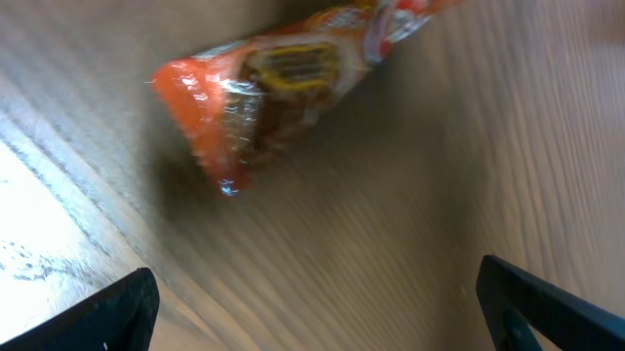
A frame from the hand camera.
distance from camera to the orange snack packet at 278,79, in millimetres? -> about 117 millimetres
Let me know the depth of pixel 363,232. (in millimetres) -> about 182 millimetres
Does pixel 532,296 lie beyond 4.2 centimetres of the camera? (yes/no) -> yes
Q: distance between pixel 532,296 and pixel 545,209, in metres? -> about 0.229 metres
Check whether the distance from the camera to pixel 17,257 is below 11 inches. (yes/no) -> yes
